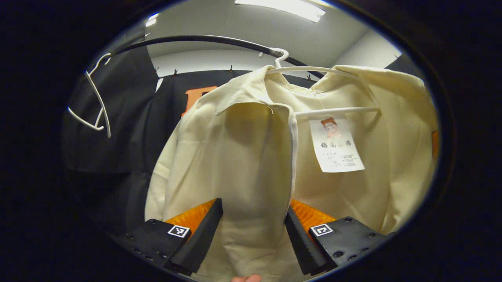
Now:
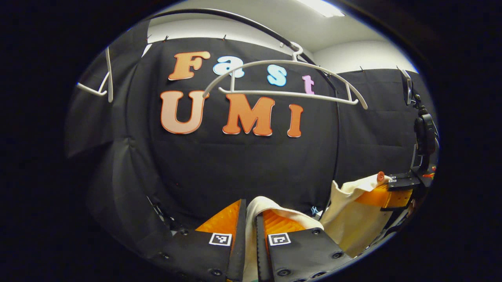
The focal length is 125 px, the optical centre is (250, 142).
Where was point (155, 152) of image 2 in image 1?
hidden
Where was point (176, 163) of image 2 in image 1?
hidden
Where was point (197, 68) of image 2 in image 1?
hidden
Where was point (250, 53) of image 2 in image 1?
hidden
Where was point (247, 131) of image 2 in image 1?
hidden
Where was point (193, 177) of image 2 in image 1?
hidden
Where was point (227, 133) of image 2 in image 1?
hidden
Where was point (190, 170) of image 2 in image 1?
hidden
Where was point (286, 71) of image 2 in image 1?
hidden
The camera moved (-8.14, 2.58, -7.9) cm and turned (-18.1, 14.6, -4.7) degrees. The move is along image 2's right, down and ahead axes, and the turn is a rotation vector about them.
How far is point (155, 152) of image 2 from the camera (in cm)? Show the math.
Match in image 1: hidden, so can't triangulate
Estimated depth: about 64.7 cm
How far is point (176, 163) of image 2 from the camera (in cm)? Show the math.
Match in image 1: hidden, so can't triangulate
Estimated depth: about 68.4 cm
